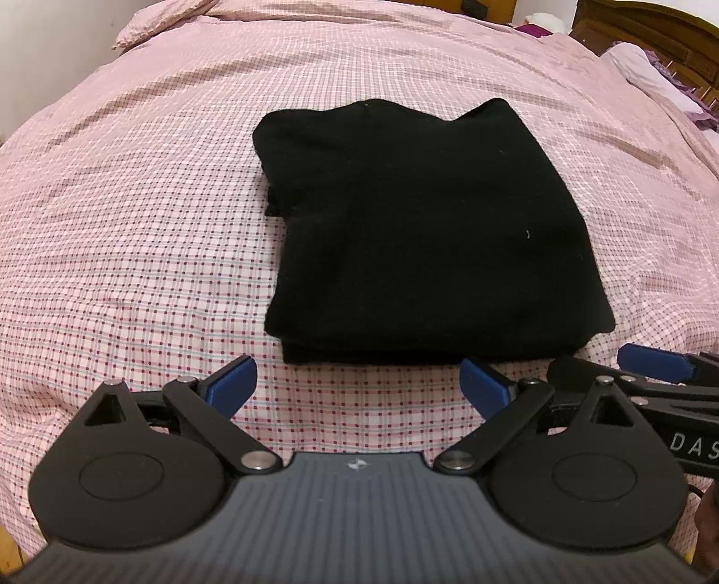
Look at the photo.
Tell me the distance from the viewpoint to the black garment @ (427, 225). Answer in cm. The black garment @ (427, 225) sits about 18.4 centimetres away.
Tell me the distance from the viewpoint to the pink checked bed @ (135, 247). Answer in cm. It's 19.3 centimetres away.
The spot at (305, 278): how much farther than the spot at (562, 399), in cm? Roughly 7.2 centimetres.
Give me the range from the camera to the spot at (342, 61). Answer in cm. 44.9 centimetres from the camera.
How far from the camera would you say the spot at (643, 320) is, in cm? The camera is 20.3 centimetres from the spot at (643, 320).
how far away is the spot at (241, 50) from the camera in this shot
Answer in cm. Depth: 48.3 centimetres.
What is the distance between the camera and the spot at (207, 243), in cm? Looks like 20.1 centimetres.
